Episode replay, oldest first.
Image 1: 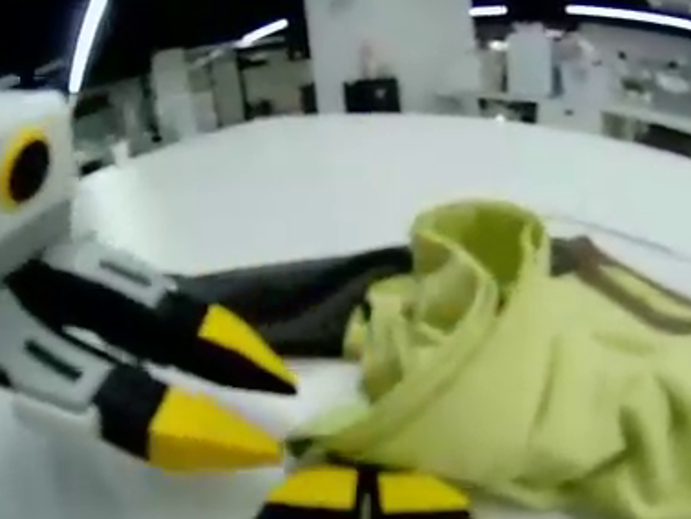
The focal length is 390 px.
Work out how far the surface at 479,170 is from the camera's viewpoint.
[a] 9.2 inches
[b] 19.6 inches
b
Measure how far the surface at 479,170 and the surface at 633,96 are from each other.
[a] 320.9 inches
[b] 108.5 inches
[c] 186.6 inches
c
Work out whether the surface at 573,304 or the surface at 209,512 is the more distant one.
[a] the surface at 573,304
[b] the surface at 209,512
a
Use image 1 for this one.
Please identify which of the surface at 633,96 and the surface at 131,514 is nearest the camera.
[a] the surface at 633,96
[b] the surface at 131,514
b
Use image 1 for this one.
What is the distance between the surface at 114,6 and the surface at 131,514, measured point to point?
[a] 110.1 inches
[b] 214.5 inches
b
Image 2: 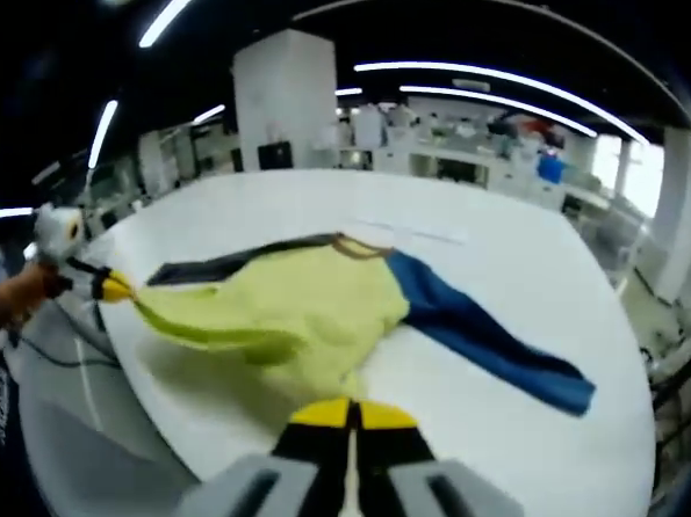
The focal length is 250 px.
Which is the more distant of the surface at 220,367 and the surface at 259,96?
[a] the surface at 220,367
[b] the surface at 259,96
b
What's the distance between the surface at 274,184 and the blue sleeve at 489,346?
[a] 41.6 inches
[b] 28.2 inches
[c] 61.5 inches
a
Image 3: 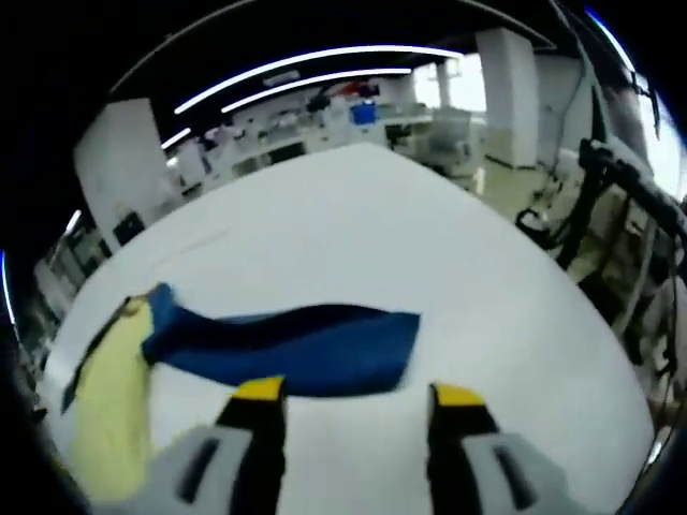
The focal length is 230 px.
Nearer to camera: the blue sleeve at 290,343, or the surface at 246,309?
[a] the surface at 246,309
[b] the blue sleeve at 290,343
b
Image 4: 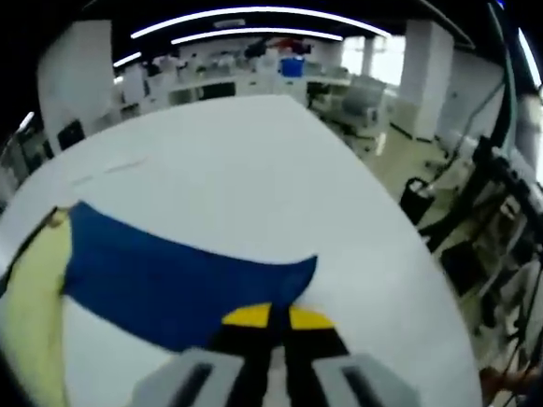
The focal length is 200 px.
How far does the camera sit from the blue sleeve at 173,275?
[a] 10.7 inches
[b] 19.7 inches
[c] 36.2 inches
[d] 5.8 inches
d
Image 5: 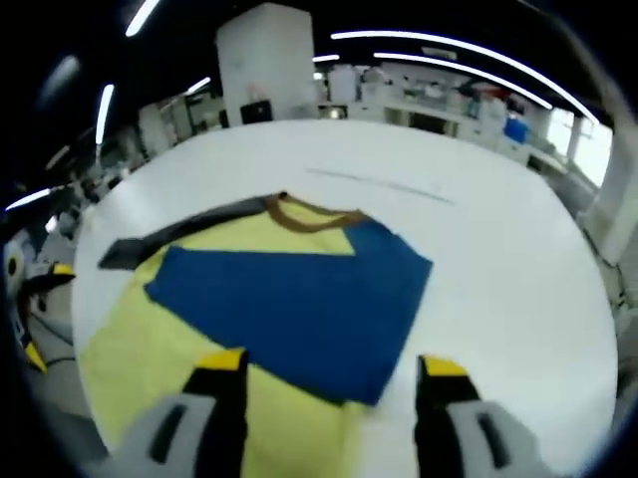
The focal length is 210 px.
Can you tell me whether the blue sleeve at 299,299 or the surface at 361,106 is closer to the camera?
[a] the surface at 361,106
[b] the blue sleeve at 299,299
b
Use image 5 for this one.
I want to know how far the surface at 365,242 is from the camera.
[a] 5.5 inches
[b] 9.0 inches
b
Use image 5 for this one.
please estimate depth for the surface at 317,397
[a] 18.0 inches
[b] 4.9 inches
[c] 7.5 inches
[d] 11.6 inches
b
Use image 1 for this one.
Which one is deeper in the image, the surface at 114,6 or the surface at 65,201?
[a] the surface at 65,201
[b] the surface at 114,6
b
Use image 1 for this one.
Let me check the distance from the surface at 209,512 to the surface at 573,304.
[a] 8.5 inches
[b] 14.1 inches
a
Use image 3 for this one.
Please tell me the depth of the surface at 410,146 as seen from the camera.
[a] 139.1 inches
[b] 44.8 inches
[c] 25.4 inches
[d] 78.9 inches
d
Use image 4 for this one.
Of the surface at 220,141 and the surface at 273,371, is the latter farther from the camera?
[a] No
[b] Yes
a
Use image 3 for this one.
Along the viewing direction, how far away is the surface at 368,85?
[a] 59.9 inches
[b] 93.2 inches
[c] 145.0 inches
c
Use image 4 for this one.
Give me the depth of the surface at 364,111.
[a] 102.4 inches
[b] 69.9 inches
b
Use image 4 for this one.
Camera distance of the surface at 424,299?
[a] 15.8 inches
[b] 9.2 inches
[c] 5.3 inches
c
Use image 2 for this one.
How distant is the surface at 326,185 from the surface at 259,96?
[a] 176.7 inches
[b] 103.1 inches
b
